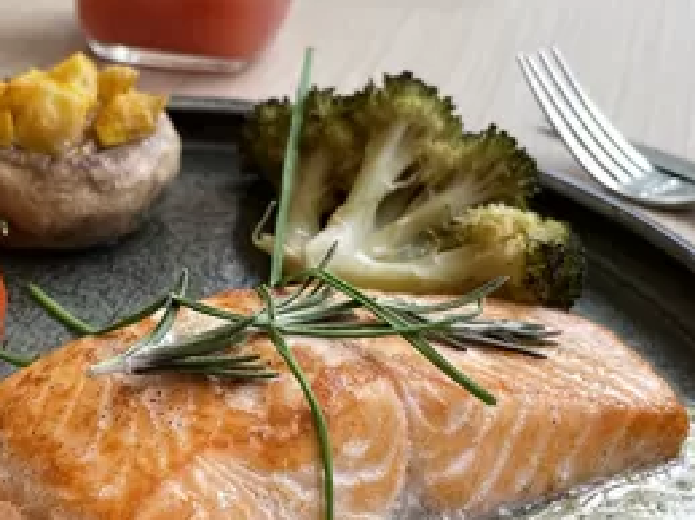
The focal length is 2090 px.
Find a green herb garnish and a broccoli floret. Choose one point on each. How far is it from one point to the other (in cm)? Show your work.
Green herb garnish: at (293, 320), depth ~ 43.6 cm
Broccoli floret: at (411, 197), depth ~ 51.5 cm
Difference in the image plane ~ 4.8 cm
Depth difference = 51.5 - 43.6 = 7.9 cm
Straight-line distance = sqrt(difference in the image plane**2 + depth difference**2) = sqrt(4.8**2 + 7.9**2) = 9.2 cm
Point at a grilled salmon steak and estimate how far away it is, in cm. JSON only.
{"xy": [245, 475], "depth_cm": 41.5}
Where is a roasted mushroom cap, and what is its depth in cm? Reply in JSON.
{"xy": [46, 183], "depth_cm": 49.8}
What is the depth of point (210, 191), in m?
0.537
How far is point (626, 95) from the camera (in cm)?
61.8
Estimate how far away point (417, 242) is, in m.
0.504
